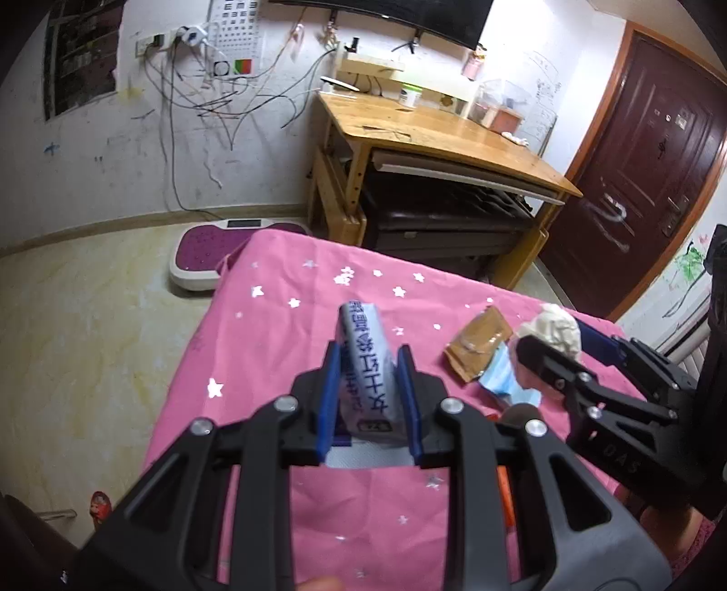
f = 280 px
**From the viewpoint of this shot, is the purple scale at (205,255) under 200 centimeters away? Reply YES or NO.**
YES

**For my depth test, please say which of the wooden desk at (445,132) and the brown packet at (477,346) is the farther object. Answer in a sentence.**
The wooden desk is further away.

**How far away does the spot at (582,396) sit from the point where this was shot? Tell me briefly.**
About 9.3 centimeters from the camera.

**What's the as-the-crow-flies distance from the brown packet at (477,346) to the purple scale at (205,255)? Tell me briefly.**
116.3 centimeters or so.

**Estimate how far the spot at (196,179) lies from the spot at (288,125) in the physical scene. Answer in a sentence.**
I'd say 54.5 centimeters.

**ok so the silver wrapper at (364,337) and the pink star-patterned tablecloth at (282,328), which one is further away from the camera in this shot
Tell me briefly.**
The pink star-patterned tablecloth.

**Distance of the spot at (288,125) from the lens? Tell me briefly.**
Maybe 110.1 centimeters.

**From where the camera sits, does the spot at (226,307) lie nearer than the spot at (196,179)? Reply YES or NO.**
YES

